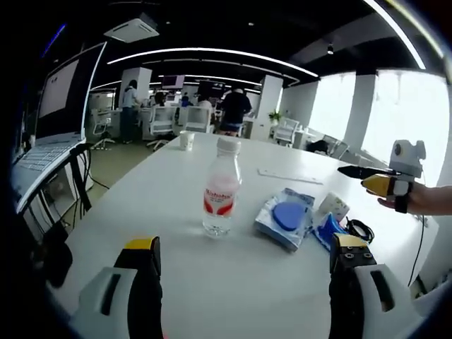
From this photo, how wide is the bottle? Reply in plain English.

The physical width of the bottle comes out to 4.5 centimeters.

how far away is the bottle from the camera in this shot
Reply in plain English.

The camera depth at the bottle is 20.4 centimeters.

closest to cam between the paper cup near [187, 137] and the white strip near [219, 49]? Reply in plain English.

When the paper cup near [187, 137] and the white strip near [219, 49] are compared by distance to the camera, the closer is the paper cup.

